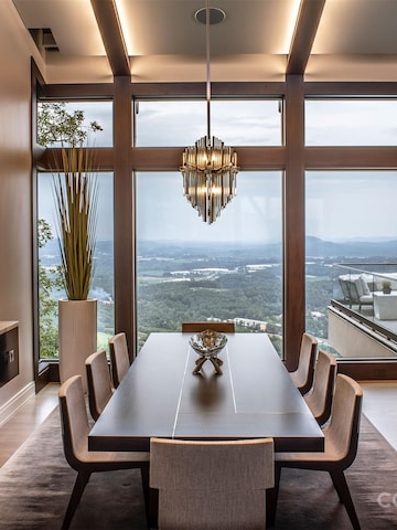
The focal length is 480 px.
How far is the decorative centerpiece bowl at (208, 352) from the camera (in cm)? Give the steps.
Endpoints: (201, 331), (200, 373)
Actual size ≈ 25.7 cm
Apparent size = √((201 - 200)² + (373 - 331)²) = 42 px
Distance = focal length · actual size / apparent size = 480 · 25.7 / 42 = 293.7 cm
